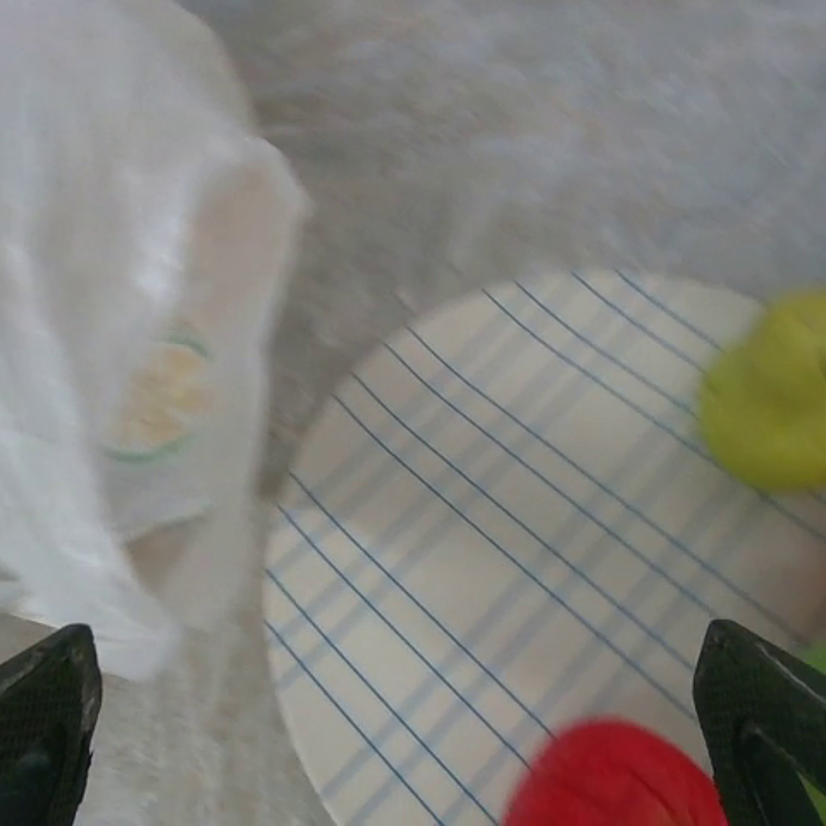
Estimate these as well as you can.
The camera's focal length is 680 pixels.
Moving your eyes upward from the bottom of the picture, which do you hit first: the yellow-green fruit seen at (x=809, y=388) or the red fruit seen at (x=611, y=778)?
the red fruit
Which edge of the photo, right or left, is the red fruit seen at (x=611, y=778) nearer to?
right
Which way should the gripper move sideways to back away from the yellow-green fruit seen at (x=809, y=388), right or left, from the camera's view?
left
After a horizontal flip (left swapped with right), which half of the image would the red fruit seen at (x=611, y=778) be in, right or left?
left
